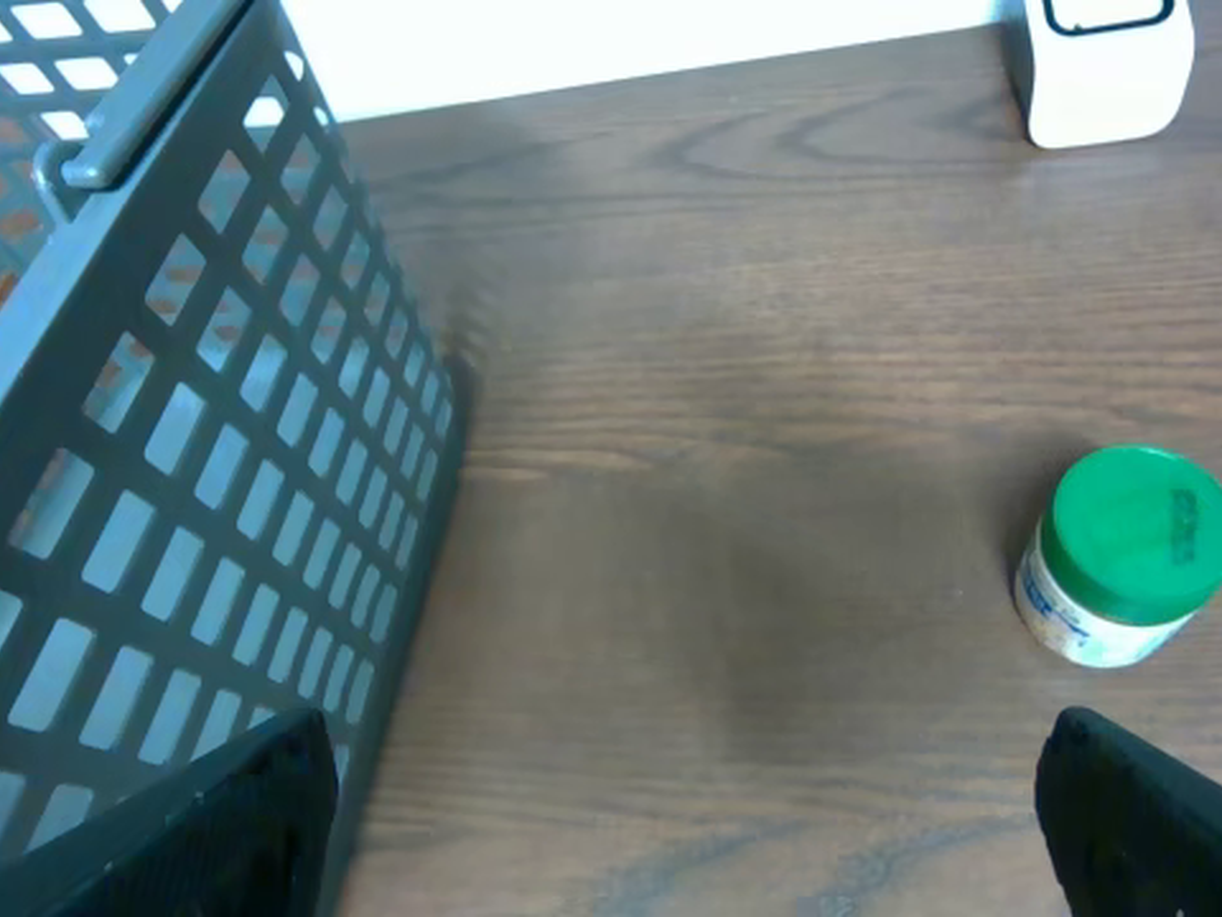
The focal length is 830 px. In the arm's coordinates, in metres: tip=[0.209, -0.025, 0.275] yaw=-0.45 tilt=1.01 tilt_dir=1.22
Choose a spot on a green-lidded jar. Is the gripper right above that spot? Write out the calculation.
Green-lidded jar: pixel (1129, 561)
Spot straight below the gripper: (777, 904)
Gap right in the image ≈ 0.135 m
Gap up in the image ≈ 0.104 m
Image right, in the arm's axes = (cos(yaw), sin(yaw)) = (cos(-0.45), sin(-0.45)) = (0.900, -0.435)
Image up, in the arm's axes = (-sin(yaw), cos(yaw)) = (0.435, 0.900)
Move = gap right * image right + gap up * image up = 0.135 * (0.900, -0.435) + 0.104 * (0.435, 0.900) = (0.167, 0.035) m
New position = tip + move = (0.209, -0.025) + (0.167, 0.035) = (0.376, 0.010) m
Distance to move = sqrt(0.167^2 + 0.035^2) = 0.171 m
Lined up (within 0.02 m)? 0.171 >= 0.02, so no
